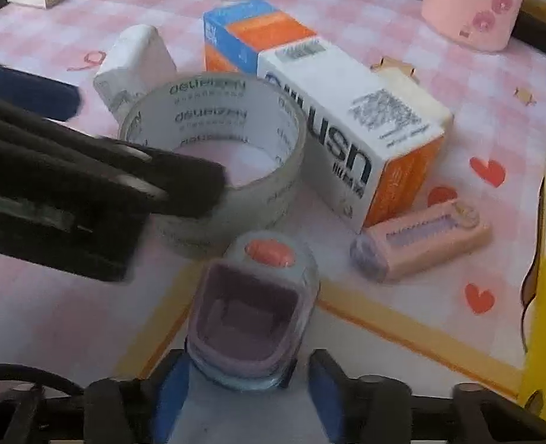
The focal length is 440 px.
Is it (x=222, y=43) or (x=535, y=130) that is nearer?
(x=222, y=43)

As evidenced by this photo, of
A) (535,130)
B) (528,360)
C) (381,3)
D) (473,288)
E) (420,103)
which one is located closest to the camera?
(528,360)

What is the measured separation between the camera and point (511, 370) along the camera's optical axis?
17.4 centimetres

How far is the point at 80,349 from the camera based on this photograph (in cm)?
17.0

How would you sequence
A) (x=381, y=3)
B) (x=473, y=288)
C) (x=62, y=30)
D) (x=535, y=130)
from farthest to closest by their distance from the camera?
(x=381, y=3) > (x=62, y=30) > (x=535, y=130) > (x=473, y=288)

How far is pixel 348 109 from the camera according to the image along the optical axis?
0.188 meters

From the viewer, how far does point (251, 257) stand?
0.486 feet

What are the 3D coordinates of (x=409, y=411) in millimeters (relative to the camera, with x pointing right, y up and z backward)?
(27, -36, -77)

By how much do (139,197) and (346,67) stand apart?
162mm

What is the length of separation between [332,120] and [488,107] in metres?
0.170

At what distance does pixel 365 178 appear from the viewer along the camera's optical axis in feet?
0.614

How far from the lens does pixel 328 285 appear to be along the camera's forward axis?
7.74 inches

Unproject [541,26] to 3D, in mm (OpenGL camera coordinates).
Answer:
(296, 218, -388)

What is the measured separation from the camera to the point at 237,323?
139 mm

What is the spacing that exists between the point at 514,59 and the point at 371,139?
0.876ft

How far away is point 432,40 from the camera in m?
0.339

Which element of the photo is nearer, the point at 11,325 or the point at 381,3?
the point at 11,325

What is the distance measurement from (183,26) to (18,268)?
23.1 centimetres

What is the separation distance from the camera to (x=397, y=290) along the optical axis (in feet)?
0.644

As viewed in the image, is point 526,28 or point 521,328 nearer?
point 521,328

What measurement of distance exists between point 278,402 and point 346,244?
82 mm

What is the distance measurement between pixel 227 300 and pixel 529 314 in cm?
15.4

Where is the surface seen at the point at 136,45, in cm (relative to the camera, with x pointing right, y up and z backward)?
(-7.0, 9.4, -21.3)
